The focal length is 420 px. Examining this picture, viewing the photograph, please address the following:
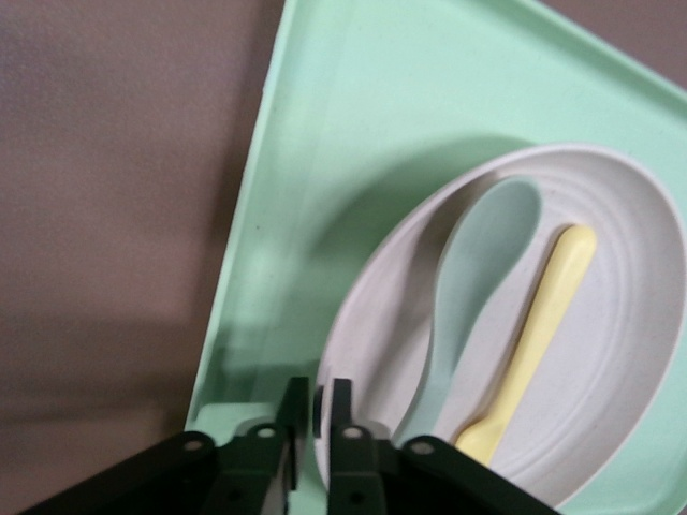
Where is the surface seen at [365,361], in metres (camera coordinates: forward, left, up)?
(0.172, -0.008, -0.041)

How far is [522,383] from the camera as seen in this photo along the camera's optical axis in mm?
203

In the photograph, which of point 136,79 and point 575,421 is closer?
point 136,79

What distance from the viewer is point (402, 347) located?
178 mm

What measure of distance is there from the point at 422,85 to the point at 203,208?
0.090 meters

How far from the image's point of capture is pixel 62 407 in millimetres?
143

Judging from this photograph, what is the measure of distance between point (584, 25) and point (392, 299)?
13.9 centimetres

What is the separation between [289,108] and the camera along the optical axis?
0.448 ft

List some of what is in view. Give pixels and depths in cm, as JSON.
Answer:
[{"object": "spoon", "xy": [471, 290], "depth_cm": 16.4}, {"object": "plate", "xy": [623, 354], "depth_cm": 22.1}]

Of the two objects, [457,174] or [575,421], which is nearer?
[457,174]

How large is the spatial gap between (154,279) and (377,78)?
0.104m

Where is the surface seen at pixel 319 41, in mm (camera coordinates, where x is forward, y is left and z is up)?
(133, 9, 71)

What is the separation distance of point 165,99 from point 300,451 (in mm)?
119

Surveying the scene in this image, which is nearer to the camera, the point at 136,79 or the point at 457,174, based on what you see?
the point at 136,79

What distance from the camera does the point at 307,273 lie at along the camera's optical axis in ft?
0.523

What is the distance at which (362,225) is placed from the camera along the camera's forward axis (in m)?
0.162

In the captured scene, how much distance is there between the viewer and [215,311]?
14.5 cm

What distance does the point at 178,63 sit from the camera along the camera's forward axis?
0.412ft
